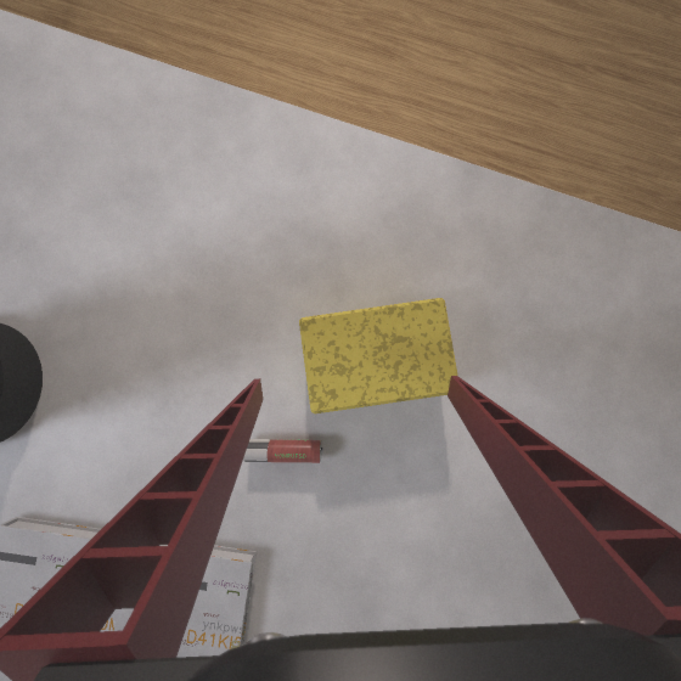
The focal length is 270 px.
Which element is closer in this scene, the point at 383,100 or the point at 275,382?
the point at 275,382

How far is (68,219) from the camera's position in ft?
0.67

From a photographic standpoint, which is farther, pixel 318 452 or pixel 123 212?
pixel 123 212

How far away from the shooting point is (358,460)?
0.616 ft

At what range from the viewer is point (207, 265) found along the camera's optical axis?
0.20 m

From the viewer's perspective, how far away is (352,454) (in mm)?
188

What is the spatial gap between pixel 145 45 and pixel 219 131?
1270 millimetres

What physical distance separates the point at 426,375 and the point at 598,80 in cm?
142.1

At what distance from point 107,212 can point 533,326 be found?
0.32 m

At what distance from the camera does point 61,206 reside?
0.20 m

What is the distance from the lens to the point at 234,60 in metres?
0.93

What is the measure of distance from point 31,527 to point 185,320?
17.0 cm

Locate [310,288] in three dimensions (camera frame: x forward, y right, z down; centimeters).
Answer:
(19.7, -2.2, -3.7)

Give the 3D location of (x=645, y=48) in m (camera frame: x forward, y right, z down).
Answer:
(0.915, 1.026, -0.985)

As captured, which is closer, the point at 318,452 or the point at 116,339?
the point at 318,452

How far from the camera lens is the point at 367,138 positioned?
0.20 meters

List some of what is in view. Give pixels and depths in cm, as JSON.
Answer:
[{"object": "battery", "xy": [283, 451], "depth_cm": 17.5}, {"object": "sponge", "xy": [377, 355], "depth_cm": 15.7}]

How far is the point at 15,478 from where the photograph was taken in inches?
7.47
